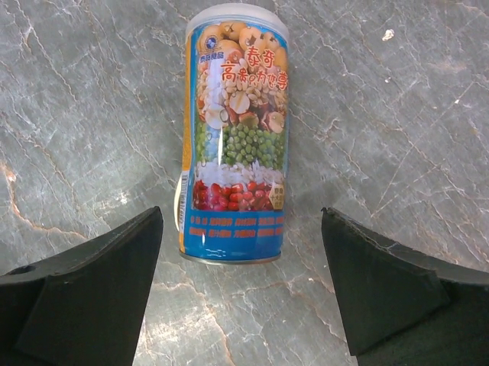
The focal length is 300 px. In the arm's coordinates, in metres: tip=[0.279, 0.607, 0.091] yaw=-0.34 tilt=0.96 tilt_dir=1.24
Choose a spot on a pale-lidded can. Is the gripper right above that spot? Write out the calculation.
Pale-lidded can: pixel (231, 191)
Where the gripper would land: (241, 216)
Error right in the image ≈ -0.005 m
Error up in the image ≈ 0.014 m
Image right, in the arm's axes = (cos(yaw), sin(yaw)) = (cos(-0.34), sin(-0.34)) = (0.943, -0.333)
Image up, in the arm's axes = (-sin(yaw), cos(yaw)) = (0.333, 0.943)
Move = error right · image right + error up · image up = -0.005 · (0.943, -0.333) + 0.014 · (0.333, 0.943) = (0.000, 0.015) m
New position = tip + move = (0.279, 0.607) + (0.000, 0.015) = (0.279, 0.622) m
Distance to move = √(0.000² + 0.015²) = 0.015 m
Lined up (within 0.02 m)? 0.015 < 0.02, so yes
